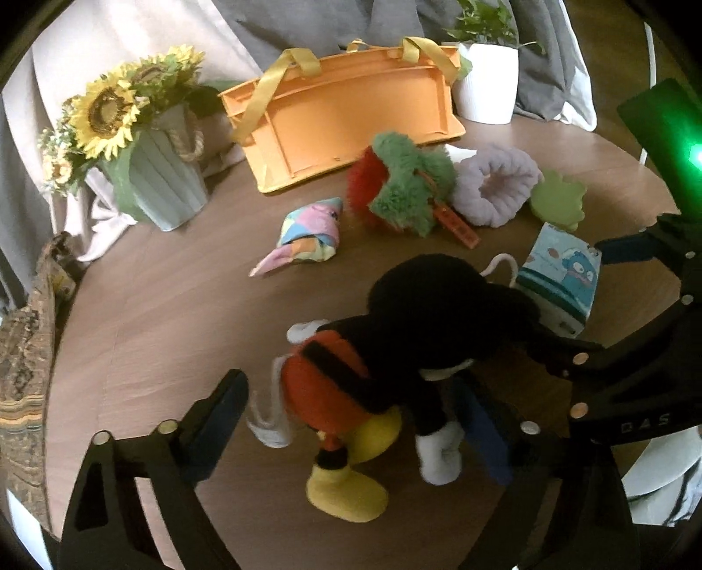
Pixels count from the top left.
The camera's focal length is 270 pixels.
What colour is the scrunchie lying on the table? Light purple-grey
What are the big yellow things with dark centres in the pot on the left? Sunflowers
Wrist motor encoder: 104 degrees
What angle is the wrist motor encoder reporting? 104 degrees
Work out whether the spot at (289, 393) or the spot at (551, 314) is the more distant one. the spot at (551, 314)
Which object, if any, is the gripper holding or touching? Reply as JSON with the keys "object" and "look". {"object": "plush toy", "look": "black body and head, red shorts, yellow shoes"}
